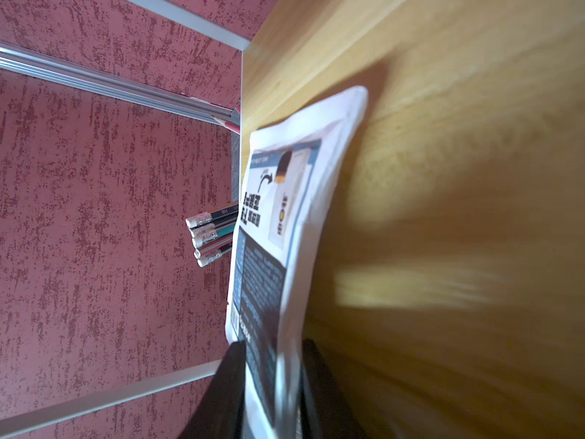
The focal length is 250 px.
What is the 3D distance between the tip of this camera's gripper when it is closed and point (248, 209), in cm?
6.4

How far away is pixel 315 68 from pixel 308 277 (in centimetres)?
8.4

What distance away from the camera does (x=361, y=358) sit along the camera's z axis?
8.5 cm

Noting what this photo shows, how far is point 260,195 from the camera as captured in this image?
0.382 ft

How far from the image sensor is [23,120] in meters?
0.425

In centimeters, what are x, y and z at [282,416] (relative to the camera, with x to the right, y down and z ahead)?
(-0.4, 5.9, 8.1)

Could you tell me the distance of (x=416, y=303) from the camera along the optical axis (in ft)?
0.235

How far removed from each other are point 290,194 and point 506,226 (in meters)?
0.062

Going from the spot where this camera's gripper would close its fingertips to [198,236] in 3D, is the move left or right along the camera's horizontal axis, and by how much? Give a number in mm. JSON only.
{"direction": "left", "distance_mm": 68}

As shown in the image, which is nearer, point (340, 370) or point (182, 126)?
point (340, 370)

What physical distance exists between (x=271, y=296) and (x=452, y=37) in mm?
91

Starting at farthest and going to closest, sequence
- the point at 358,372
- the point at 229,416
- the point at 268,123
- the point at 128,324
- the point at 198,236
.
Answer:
the point at 128,324, the point at 198,236, the point at 268,123, the point at 358,372, the point at 229,416

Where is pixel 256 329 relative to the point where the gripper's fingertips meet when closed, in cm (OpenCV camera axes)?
(-0.6, -0.7, 0.5)

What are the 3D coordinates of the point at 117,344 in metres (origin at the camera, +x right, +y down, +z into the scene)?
(-0.361, 0.239, 0.475)

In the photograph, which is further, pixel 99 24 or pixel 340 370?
pixel 99 24

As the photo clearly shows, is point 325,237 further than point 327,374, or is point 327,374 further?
point 325,237

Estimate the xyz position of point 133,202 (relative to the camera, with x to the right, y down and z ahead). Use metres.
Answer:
(-0.362, -0.035, 0.522)

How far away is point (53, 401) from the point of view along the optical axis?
407 mm

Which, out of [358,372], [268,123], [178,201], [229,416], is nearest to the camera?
[229,416]

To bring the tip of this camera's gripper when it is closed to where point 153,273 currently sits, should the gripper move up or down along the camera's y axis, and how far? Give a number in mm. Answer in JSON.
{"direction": "down", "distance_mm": 64}

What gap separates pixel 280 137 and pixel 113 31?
1.694 feet

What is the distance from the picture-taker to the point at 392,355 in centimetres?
7.7

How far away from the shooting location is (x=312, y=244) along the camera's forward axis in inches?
3.56

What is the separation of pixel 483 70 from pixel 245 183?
10.8 centimetres

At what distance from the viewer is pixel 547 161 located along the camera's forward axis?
53 millimetres

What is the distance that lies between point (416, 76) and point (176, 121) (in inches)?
25.98

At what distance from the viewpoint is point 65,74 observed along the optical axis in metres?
0.456
